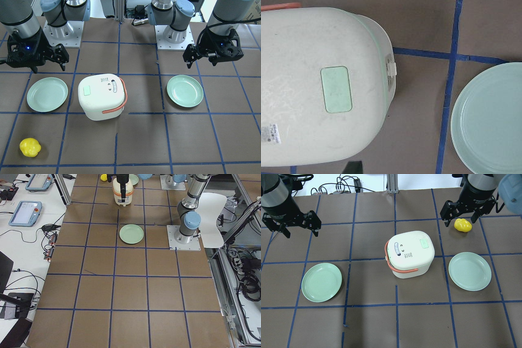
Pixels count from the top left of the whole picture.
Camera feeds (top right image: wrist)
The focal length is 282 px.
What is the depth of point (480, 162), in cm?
46.4
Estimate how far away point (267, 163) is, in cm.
28.8
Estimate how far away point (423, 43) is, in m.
0.452
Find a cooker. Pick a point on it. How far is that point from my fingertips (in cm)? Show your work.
Where the fingertips would meet: at (447, 167), depth ≈ 16.0 cm
Cooker: at (303, 87), depth ≈ 26.9 cm
Ahead = object depth − fingertip depth = 26.9 − 16.0 = 10.9 cm
Right of the fingertips ≈ -13.0 cm
Down from the fingertips ≈ -3.5 cm
Total distance = √(ahead² + right² + down²) = √(10.9² + (-13.0)² + (-3.5)²) = 17.3 cm
